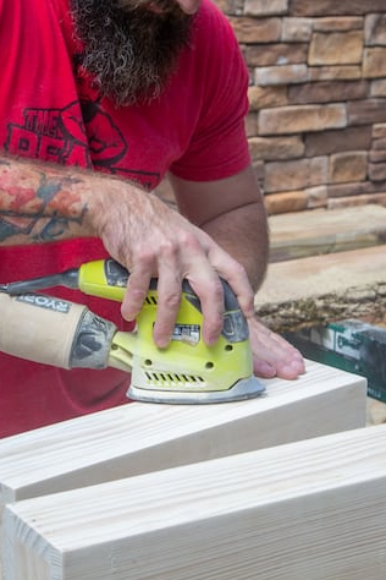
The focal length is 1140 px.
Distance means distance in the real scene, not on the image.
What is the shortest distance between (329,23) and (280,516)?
423 centimetres

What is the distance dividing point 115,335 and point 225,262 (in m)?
0.20

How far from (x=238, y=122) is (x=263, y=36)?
8.93 ft

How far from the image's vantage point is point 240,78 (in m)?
2.43

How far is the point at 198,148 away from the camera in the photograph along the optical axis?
2441 millimetres

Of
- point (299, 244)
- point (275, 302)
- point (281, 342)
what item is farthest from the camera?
point (299, 244)

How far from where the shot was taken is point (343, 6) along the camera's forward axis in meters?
5.26

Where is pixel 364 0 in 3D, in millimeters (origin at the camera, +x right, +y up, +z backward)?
(796, 1341, -5325)

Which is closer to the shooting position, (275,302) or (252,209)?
(252,209)

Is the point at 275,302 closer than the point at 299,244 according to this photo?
Yes

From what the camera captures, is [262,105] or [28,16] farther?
[262,105]

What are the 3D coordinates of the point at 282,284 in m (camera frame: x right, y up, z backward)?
(0.34, 0.02, -4.37)

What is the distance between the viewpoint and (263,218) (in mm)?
2550

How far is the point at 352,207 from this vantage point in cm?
557

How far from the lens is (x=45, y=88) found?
1.95 meters

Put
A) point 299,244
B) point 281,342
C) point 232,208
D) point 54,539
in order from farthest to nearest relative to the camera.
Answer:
point 299,244
point 232,208
point 281,342
point 54,539

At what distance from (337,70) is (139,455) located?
13.7 feet

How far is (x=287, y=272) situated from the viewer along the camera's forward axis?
15.0 feet

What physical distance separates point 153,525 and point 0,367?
32.4 inches

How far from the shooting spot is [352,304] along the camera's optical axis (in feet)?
14.3

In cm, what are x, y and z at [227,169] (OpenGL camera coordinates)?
(8, 26, -249)

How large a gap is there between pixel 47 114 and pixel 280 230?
317cm

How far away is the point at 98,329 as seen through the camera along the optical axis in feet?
5.40
